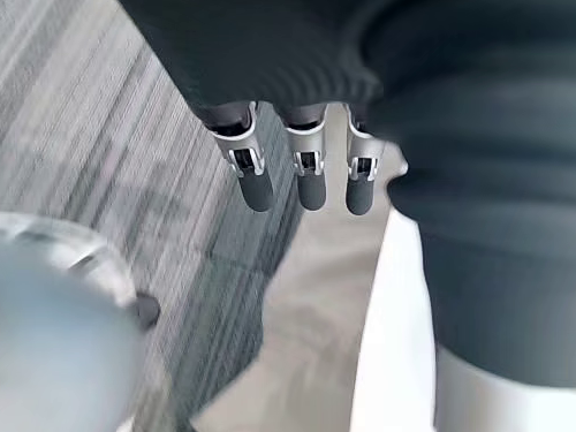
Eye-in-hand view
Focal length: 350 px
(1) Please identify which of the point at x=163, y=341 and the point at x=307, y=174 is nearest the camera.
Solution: point at x=307, y=174
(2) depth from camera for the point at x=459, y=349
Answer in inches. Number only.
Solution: 2.3
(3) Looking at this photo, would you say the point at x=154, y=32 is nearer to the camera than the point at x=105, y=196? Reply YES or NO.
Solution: YES
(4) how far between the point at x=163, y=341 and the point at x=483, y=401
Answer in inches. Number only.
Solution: 21.3
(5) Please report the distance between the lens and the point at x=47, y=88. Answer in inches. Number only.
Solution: 22.2
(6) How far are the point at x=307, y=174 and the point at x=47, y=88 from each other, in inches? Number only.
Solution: 21.9
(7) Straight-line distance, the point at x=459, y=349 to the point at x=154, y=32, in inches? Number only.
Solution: 3.2
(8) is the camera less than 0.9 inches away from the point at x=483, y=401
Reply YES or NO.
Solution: NO
